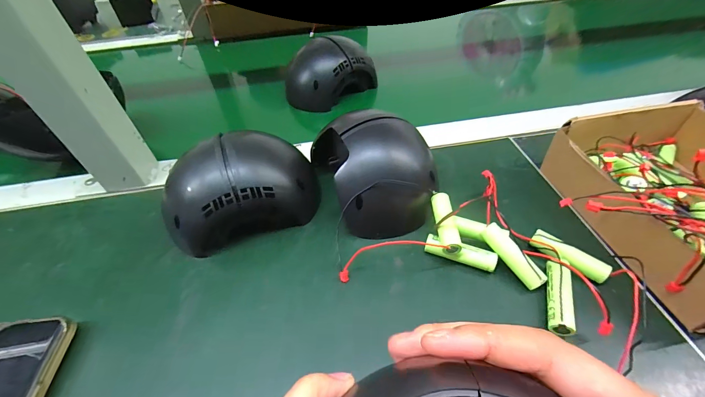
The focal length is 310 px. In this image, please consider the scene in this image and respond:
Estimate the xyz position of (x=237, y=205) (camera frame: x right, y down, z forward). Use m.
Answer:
(-0.085, 0.005, 0.230)

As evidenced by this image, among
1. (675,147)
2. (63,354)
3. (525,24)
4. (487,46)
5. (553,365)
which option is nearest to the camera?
(553,365)

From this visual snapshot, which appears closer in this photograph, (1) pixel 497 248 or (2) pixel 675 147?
(1) pixel 497 248

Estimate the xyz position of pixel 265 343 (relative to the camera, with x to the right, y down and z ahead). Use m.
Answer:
(-0.056, 0.094, 0.202)

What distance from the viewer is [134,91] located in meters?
0.574

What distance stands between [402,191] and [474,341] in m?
0.145

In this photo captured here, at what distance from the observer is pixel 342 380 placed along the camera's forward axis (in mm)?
124

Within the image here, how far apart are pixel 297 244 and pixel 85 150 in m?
0.211

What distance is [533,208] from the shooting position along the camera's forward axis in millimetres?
267

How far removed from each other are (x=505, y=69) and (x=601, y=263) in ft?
2.552

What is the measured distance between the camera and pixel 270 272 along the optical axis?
234 millimetres

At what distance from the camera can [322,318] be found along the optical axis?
0.211 m

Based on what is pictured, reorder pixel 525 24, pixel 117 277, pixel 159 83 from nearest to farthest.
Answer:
pixel 117 277 < pixel 159 83 < pixel 525 24

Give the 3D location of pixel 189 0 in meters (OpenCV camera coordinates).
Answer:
(-0.299, -0.363, 0.571)

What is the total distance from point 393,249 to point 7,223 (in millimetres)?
361

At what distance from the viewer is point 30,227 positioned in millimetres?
285

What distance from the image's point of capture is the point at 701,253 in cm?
17.3

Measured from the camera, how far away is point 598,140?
274 mm

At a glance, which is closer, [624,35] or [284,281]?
[284,281]

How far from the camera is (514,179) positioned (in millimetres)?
291

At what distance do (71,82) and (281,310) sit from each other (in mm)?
237

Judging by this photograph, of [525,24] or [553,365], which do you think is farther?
[525,24]

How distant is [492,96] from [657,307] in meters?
0.832
